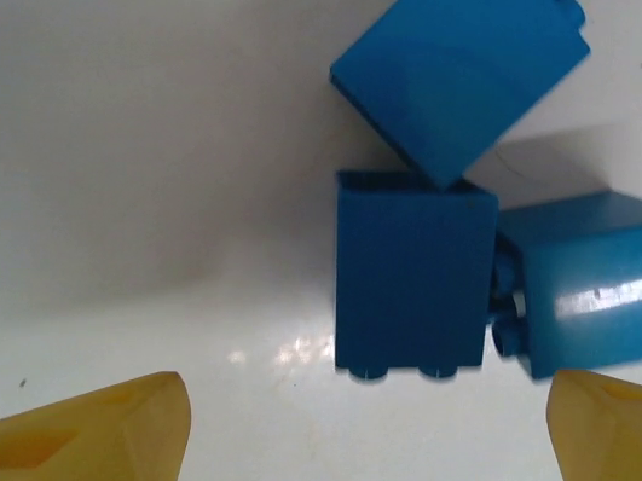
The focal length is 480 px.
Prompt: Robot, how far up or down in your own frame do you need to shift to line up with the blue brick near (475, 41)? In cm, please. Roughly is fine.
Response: 6 up

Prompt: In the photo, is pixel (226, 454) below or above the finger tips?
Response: below

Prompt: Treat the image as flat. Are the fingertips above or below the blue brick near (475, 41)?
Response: below

